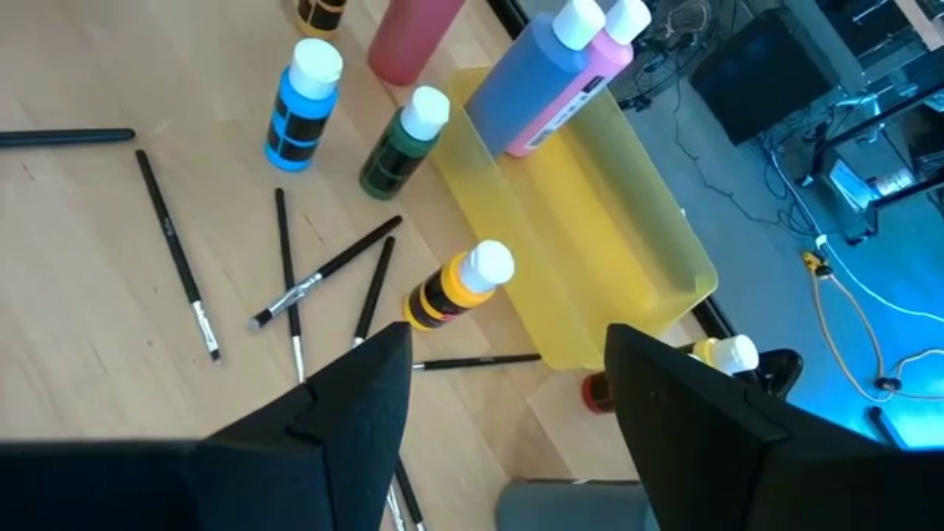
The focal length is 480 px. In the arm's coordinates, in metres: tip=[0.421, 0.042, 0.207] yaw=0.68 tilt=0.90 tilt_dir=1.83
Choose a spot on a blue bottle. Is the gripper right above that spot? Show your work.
Blue bottle: at (306, 98)
Going straight down, the gripper lands at: (320, 432)
Gap right in the image ≈ -0.047 m
Gap up in the image ≈ 0.177 m
Image right, in the arm's axes = (cos(yaw), sin(yaw)) = (cos(0.68), sin(0.68)) = (0.778, 0.629)
Image up, in the arm's axes = (-sin(yaw), cos(yaw)) = (-0.629, 0.778)
Move = gap right × image right + gap up × image up = -0.047 × (0.778, 0.629) + 0.177 × (-0.629, 0.778) = (-0.148, 0.108) m
Goal = tip + move = (0.421, 0.042) + (-0.148, 0.108) = (0.273, 0.150) m
Length of the move = √((-0.148)² + 0.108²) = 0.183 m
Lined up (within 0.02 m)? 0.183 ≥ 0.02, so no
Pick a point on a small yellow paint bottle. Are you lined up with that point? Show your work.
Small yellow paint bottle: at (457, 288)
Going straight down, the gripper lands at: (320, 432)
Gap right in the image ≈ 0.057 m
Gap up in the image ≈ 0.079 m
Image right, in the arm's axes = (cos(yaw), sin(yaw)) = (cos(0.68), sin(0.68)) = (0.778, 0.629)
Image up, in the arm's axes = (-sin(yaw), cos(yaw)) = (-0.629, 0.778)
Move = gap right × image right + gap up × image up = 0.057 × (0.778, 0.629) + 0.079 × (-0.629, 0.778) = (-0.005, 0.097) m
Goal = tip + move = (0.421, 0.042) + (-0.005, 0.097) = (0.416, 0.139) m
Length of the move = √((-0.005)² + 0.097²) = 0.097 m
Lined up (within 0.02 m)? 0.097 ≥ 0.02, so no
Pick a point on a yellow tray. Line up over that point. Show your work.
Yellow tray: at (575, 204)
Going straight down, the gripper lands at: (320, 432)
Gap right in the image ≈ 0.223 m
Gap up in the image ≈ 0.228 m
Image right, in the arm's axes = (cos(yaw), sin(yaw)) = (cos(0.68), sin(0.68)) = (0.778, 0.629)
Image up, in the arm's axes = (-sin(yaw), cos(yaw)) = (-0.629, 0.778)
Move = gap right × image right + gap up × image up = 0.223 × (0.778, 0.629) + 0.228 × (-0.629, 0.778) = (0.030, 0.318) m
Goal = tip + move = (0.421, 0.042) + (0.030, 0.318) = (0.451, 0.360) m
Length of the move = √(0.030² + 0.318²) = 0.319 m
Lined up to begin with (within 0.02 m)? 0.319 ≥ 0.02, so no
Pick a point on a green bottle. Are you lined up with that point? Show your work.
Green bottle: at (401, 149)
Going straight down, the gripper lands at: (320, 432)
Gap right in the image ≈ 0.018 m
Gap up in the image ≈ 0.173 m
Image right, in the arm's axes = (cos(yaw), sin(yaw)) = (cos(0.68), sin(0.68)) = (0.778, 0.629)
Image up, in the arm's axes = (-sin(yaw), cos(yaw)) = (-0.629, 0.778)
Move = gap right × image right + gap up × image up = 0.018 × (0.778, 0.629) + 0.173 × (-0.629, 0.778) = (-0.095, 0.146) m
Goal = tip + move = (0.421, 0.042) + (-0.095, 0.146) = (0.326, 0.188) m
Length of the move = √((-0.095)² + 0.146²) = 0.174 m
Lined up (within 0.02 m)? 0.174 ≥ 0.02, so no
